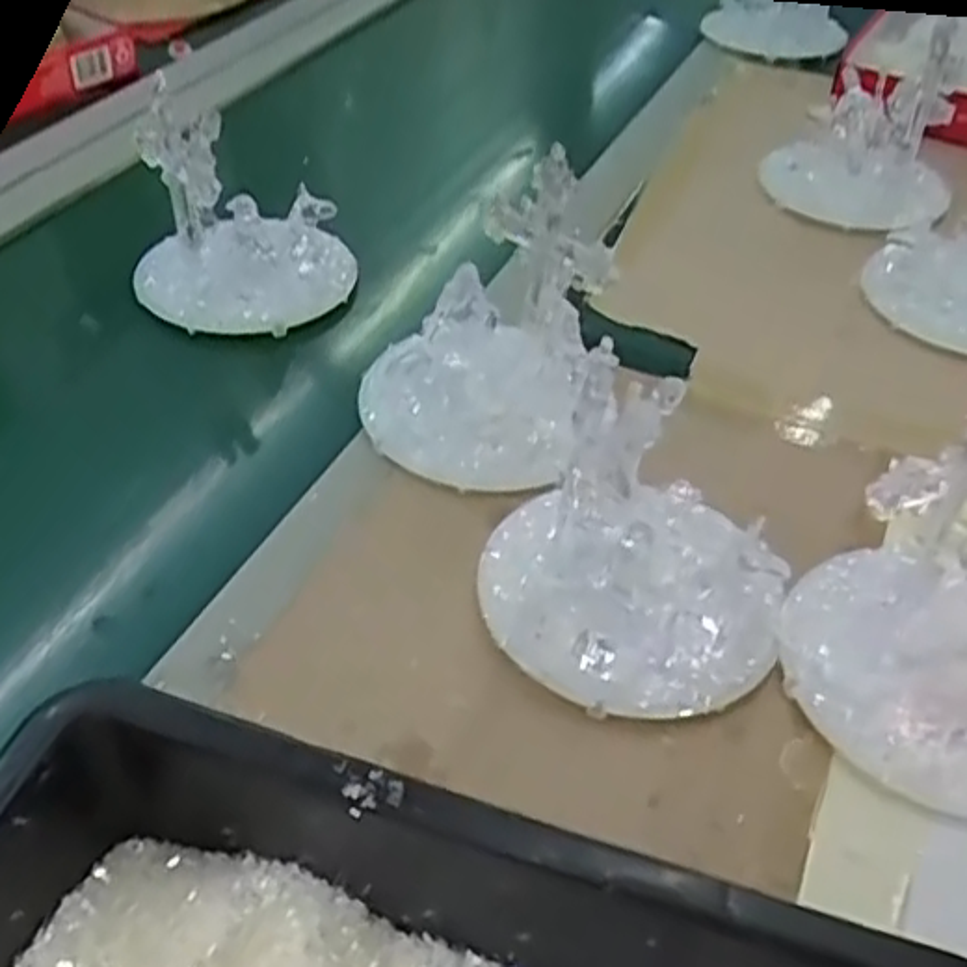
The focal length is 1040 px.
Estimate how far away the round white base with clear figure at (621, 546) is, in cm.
42.1
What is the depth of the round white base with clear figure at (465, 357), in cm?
50.1
